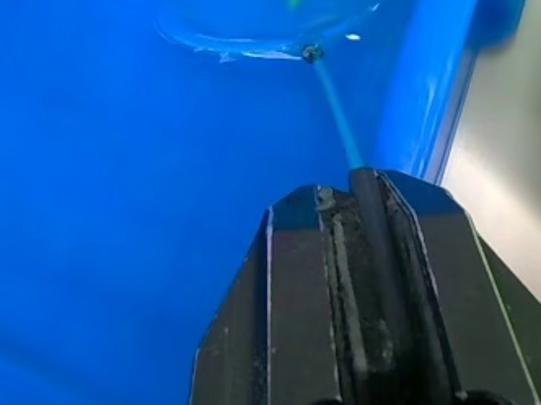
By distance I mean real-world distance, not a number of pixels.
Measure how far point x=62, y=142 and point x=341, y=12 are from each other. 10.2 cm
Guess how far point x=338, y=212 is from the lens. 7.9 cm
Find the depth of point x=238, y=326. 6.5 cm
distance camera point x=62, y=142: 21.6 cm
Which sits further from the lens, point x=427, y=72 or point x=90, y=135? point x=90, y=135
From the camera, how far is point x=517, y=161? 17.8 cm
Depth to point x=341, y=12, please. 18.3 cm
